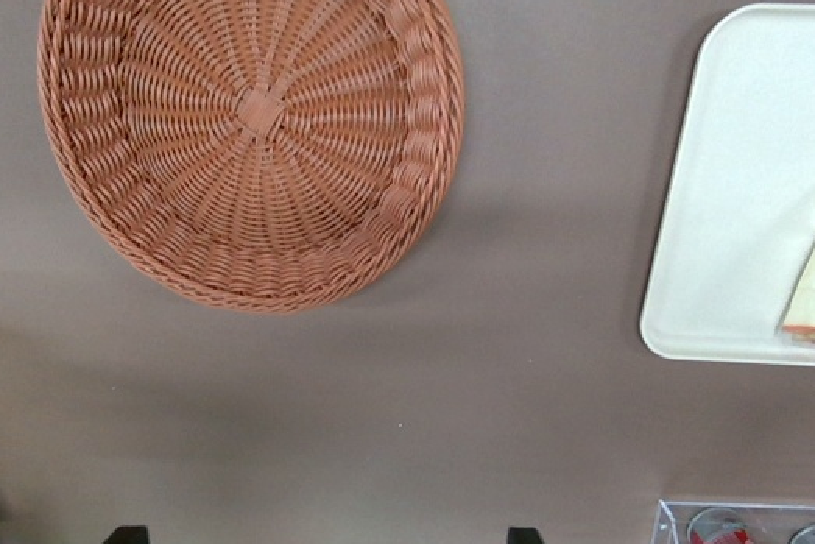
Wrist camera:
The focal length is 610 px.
Q1. Locate any tray with one point.
A1. (742, 194)

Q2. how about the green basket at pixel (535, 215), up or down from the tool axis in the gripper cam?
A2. no green basket in this image

Q3. The wicker basket at pixel (251, 156): offset from the fingertips, in the hand frame?
A3. left: 8.3 cm / up: 14.2 cm / forward: 33.0 cm

